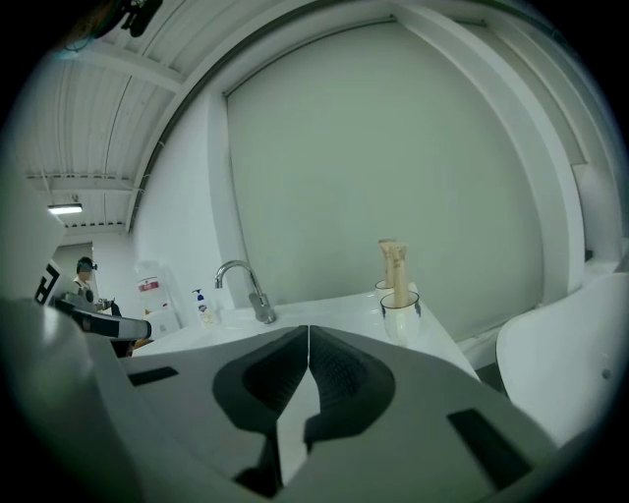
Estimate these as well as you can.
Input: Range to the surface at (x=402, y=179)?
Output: 19.3 in
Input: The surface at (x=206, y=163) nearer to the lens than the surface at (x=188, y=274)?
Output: yep
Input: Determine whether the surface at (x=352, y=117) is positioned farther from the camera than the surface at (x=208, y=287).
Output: nope
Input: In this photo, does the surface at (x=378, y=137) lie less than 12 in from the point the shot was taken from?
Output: nope
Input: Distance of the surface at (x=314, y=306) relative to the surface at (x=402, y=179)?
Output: 23.0 in
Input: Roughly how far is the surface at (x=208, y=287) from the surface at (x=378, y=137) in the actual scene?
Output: 44.1 in
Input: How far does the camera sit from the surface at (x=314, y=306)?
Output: 19.8 in
